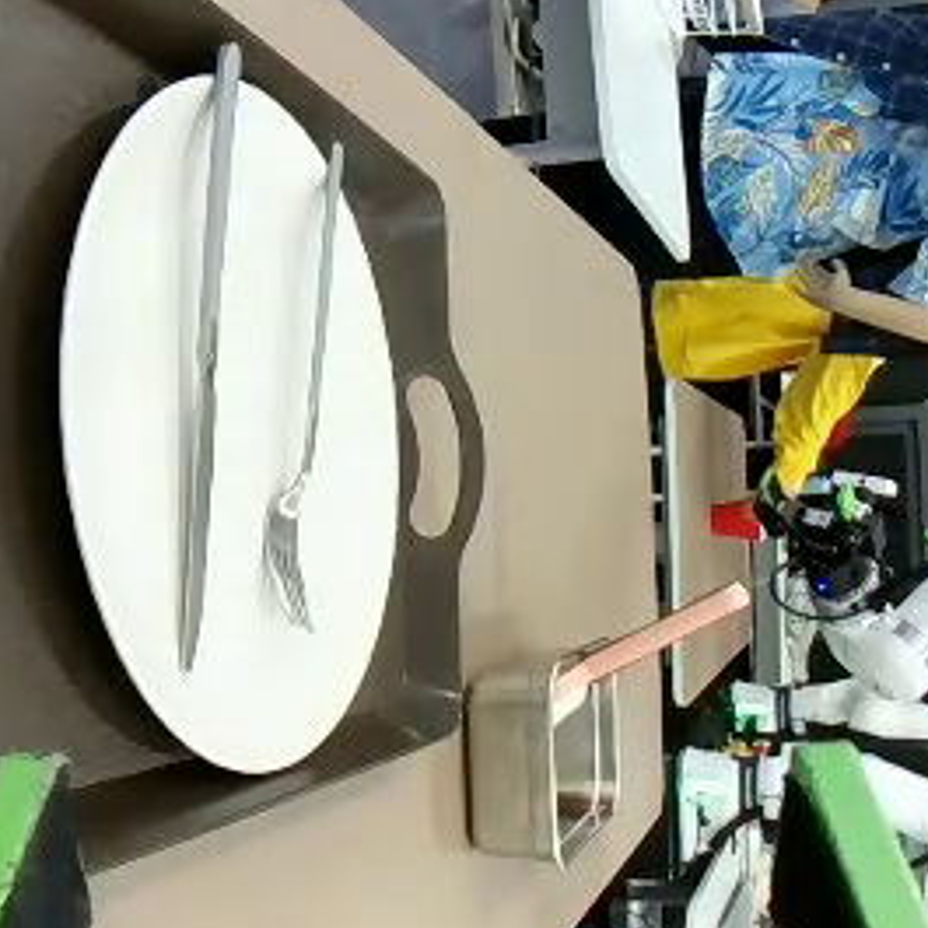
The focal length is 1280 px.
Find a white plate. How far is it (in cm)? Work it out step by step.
Location: (264, 691)
Edge pixels: (229, 211), (229, 768)
Size in pixels = 768 - 211 = 557 px
Physical size ~ 19.6 cm
Distance from the camera = focal length * physical size / size in pixels = 1280 * 19.6 / 557 = 45.0 cm
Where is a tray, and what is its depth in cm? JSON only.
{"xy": [61, 26], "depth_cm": 39.6}
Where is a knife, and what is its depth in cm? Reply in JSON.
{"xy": [225, 61], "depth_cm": 44.0}
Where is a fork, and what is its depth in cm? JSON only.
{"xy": [281, 534], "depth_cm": 49.3}
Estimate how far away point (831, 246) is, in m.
2.04
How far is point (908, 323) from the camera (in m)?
1.93
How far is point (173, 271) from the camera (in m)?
0.43
